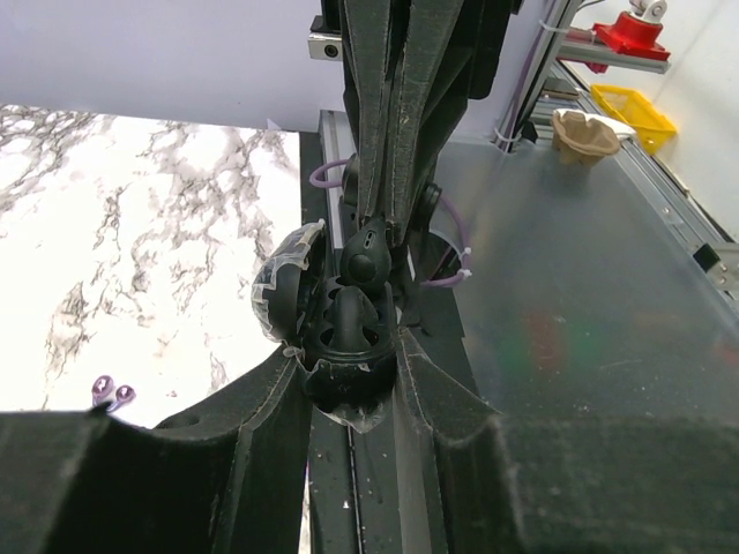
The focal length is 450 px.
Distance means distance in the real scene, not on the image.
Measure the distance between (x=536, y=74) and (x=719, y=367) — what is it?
0.448 m

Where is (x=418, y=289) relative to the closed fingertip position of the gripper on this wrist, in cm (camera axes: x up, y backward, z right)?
(1.2, -33.9, 5.6)

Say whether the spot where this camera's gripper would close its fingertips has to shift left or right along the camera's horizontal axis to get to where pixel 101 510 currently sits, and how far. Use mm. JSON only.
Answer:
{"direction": "left", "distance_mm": 17}

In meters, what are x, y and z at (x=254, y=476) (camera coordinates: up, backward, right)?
(-0.031, -0.072, -0.019)

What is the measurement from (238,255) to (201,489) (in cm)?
44.5

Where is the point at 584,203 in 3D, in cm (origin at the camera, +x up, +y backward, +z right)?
(11.7, -66.7, 31.5)

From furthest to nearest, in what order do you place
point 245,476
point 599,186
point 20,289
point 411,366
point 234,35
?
point 599,186 > point 234,35 > point 20,289 > point 411,366 > point 245,476

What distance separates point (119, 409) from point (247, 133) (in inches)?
16.46

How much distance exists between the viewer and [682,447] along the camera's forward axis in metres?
0.032

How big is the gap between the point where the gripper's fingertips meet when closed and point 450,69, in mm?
99

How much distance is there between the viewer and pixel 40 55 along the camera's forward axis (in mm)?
572

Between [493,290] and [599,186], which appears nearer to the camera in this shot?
[493,290]

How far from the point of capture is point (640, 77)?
268.9 centimetres

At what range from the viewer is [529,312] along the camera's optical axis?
499mm

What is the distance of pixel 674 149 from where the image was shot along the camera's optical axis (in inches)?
96.89

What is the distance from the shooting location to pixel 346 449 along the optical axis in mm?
365

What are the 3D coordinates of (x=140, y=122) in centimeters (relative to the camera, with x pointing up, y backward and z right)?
(21.4, -60.0, -31.1)

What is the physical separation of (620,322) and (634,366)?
0.194 ft

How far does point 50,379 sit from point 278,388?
0.355 metres

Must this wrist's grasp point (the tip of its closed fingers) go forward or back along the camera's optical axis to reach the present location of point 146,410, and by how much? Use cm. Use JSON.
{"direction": "forward", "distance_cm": 20.3}

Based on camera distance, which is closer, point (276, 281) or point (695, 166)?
point (276, 281)

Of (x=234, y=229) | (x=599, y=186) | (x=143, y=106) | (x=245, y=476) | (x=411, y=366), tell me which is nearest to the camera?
(x=245, y=476)

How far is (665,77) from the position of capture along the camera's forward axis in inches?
99.23

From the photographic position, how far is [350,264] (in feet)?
0.439

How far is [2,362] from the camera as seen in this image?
1.166 feet

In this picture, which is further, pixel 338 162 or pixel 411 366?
pixel 338 162

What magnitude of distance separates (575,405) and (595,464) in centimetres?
44.7
